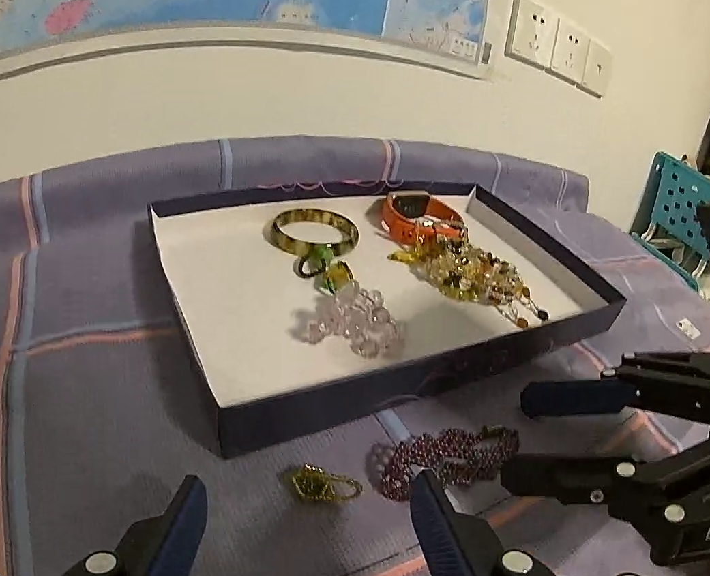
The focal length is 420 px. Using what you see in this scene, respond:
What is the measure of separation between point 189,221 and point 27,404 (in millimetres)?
168

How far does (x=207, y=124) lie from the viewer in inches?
13.31

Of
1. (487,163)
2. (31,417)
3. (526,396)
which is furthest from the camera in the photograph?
(487,163)

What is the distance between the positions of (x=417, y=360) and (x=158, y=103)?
0.30 metres

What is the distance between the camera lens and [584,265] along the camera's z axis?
1.011 ft

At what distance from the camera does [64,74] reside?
0.25 meters

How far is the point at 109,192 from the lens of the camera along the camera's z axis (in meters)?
0.30

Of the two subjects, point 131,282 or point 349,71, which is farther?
point 349,71

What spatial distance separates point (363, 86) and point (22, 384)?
1.263ft

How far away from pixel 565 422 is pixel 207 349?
0.630 ft

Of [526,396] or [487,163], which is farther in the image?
[487,163]

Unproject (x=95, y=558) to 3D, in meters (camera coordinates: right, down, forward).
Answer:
(-0.052, 0.052, 0.058)

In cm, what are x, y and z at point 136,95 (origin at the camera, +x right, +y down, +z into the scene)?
(-17.2, -17.2, 29.1)

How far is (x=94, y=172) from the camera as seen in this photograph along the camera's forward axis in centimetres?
28.9

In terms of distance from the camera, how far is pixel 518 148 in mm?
540

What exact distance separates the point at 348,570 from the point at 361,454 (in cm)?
5.1

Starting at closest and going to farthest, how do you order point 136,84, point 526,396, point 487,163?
point 526,396
point 136,84
point 487,163

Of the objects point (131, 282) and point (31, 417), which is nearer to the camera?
point (31, 417)

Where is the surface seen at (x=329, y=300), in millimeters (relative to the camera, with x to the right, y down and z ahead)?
(-14, 7, 235)

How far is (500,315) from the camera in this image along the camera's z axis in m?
0.27

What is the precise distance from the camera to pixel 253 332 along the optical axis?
20.9 centimetres

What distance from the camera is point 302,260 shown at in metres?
0.26

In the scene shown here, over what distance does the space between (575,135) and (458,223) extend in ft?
1.42
